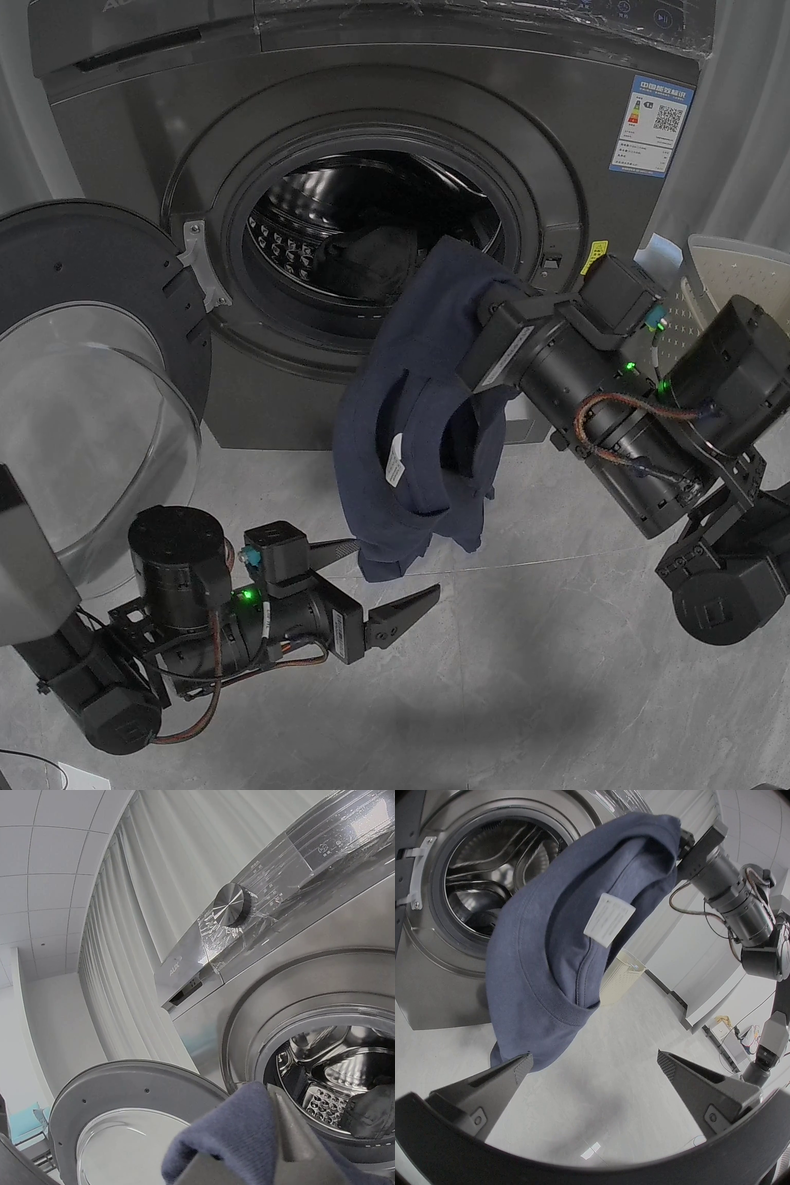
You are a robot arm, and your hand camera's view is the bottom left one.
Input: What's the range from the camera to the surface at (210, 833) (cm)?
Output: 88.7
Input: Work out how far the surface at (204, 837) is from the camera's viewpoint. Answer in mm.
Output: 921
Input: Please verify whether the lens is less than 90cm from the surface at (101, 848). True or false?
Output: False.
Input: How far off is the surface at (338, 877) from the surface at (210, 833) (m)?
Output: 1.038
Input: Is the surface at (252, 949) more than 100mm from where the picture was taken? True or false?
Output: True.
